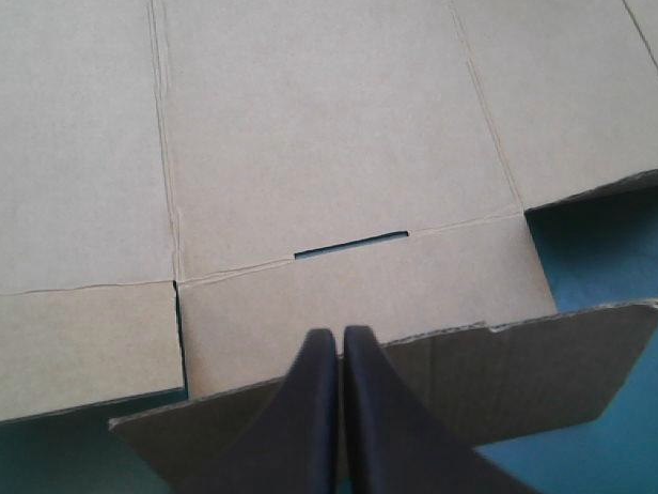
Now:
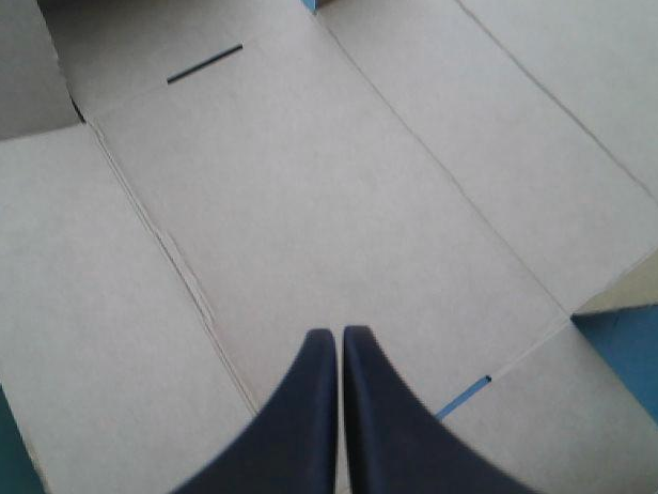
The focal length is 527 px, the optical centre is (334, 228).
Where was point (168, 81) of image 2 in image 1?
out of view
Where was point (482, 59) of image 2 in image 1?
out of view
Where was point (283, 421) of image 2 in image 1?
on the gripper
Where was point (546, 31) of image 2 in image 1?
out of view
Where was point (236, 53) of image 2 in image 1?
out of view
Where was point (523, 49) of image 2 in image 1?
out of view
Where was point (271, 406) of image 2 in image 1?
on the gripper
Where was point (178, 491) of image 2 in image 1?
on the gripper
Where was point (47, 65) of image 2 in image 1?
out of view
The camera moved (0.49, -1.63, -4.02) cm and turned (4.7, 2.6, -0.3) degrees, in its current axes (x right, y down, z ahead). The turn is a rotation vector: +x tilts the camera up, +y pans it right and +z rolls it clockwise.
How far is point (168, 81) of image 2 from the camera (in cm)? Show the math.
Same point in image 1: out of view, so can't triangulate
Depth ≈ 36.2 cm
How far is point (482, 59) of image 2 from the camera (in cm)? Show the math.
Same point in image 1: out of view, so can't triangulate
Depth ≈ 37.7 cm
